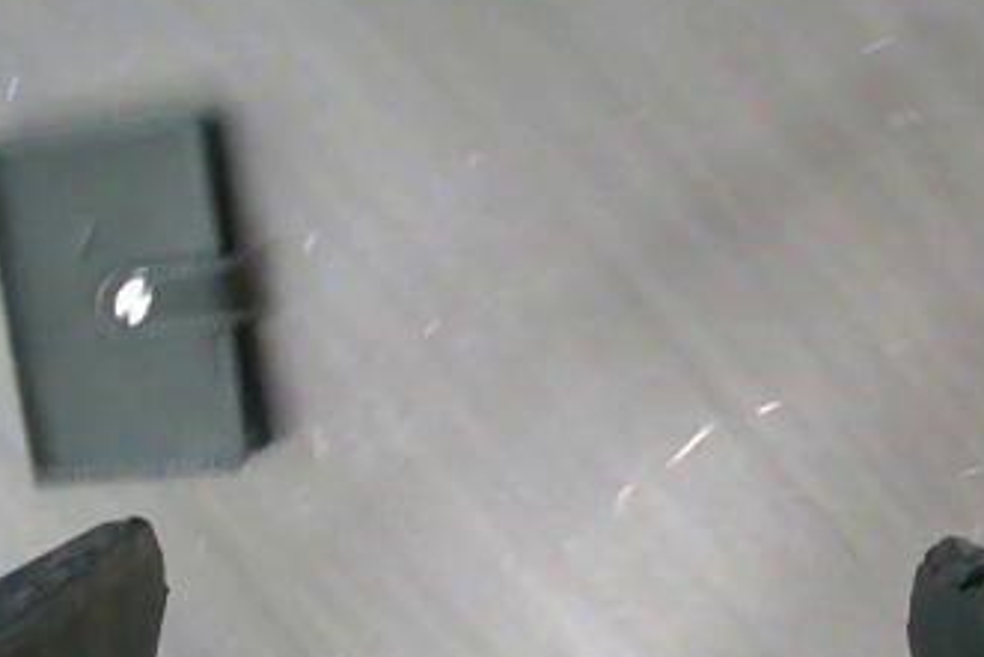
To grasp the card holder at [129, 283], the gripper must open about 3.0 inches.
